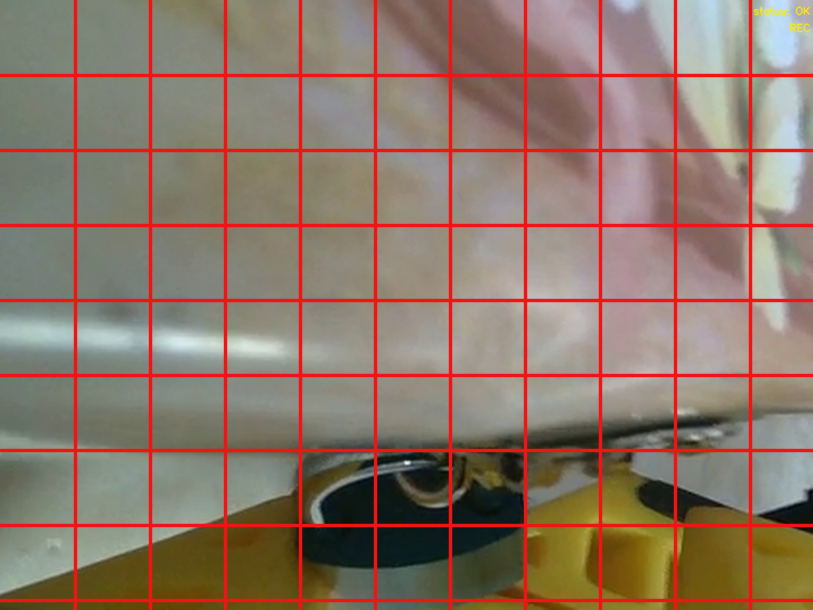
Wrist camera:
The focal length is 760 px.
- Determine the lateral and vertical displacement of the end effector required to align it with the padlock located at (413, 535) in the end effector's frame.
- Move the gripper 0.010 m left and 0.011 m up.
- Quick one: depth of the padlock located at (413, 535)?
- 0.080 m or so.
